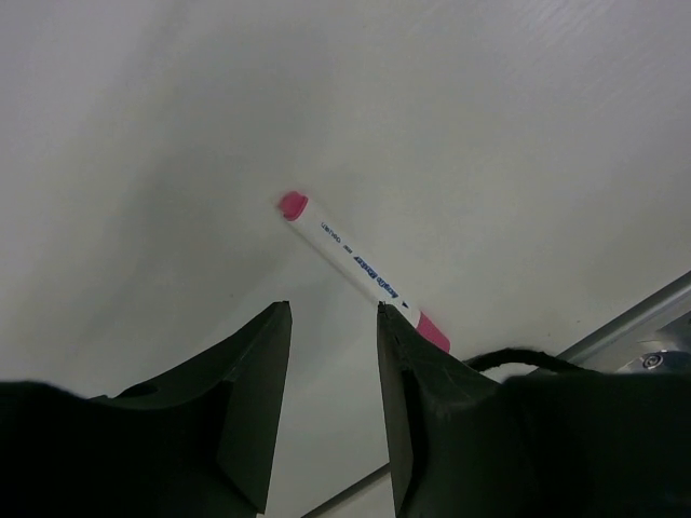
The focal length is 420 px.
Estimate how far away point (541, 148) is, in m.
0.174
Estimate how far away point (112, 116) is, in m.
0.153
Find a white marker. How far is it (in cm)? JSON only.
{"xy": [300, 210], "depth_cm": 18.2}
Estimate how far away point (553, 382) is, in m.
0.033
